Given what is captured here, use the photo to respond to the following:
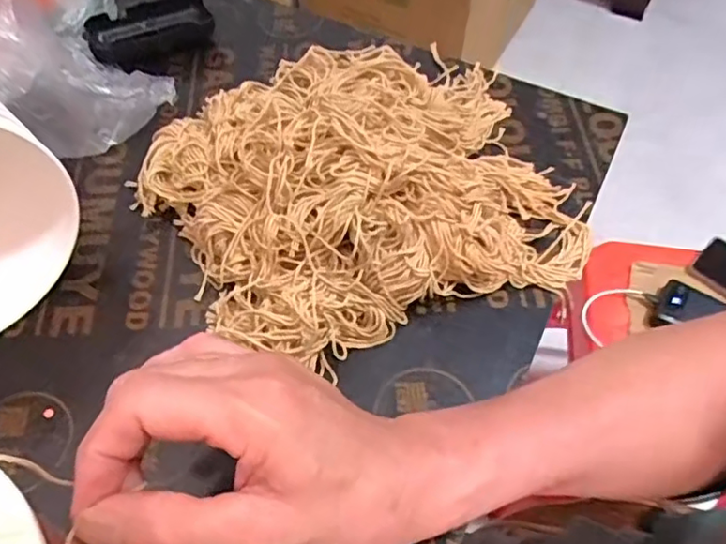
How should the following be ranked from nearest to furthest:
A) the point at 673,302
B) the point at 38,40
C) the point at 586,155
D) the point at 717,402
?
the point at 717,402, the point at 38,40, the point at 586,155, the point at 673,302

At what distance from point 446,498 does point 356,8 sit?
142.3 centimetres

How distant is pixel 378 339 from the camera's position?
0.382 meters

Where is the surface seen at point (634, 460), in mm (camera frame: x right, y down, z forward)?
(146, 102, 314)

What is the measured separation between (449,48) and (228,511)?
1450 mm

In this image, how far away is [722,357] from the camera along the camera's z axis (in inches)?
13.39

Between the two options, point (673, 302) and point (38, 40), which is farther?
point (673, 302)

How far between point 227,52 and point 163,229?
0.674 ft

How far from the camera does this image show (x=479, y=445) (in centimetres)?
27.7

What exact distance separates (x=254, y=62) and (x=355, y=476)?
16.74 inches

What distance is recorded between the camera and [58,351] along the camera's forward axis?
0.384m

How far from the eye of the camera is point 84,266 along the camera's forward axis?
1.374 ft

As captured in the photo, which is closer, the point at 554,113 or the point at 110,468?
the point at 110,468

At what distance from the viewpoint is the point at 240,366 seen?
240 mm

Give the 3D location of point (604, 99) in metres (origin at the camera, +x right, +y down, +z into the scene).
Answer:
(0.927, -0.660, 2.238)

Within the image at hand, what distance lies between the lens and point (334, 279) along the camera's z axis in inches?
14.73

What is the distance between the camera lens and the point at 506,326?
0.391 m

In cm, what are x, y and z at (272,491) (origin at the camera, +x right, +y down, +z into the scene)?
(-3.5, 8.5, 22.4)

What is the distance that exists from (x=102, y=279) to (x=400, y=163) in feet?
0.741

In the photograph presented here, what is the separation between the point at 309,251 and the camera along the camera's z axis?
14.53 inches

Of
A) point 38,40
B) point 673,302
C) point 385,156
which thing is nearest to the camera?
point 385,156

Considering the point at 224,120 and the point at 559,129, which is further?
the point at 559,129

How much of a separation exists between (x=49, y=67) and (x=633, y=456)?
1.527ft
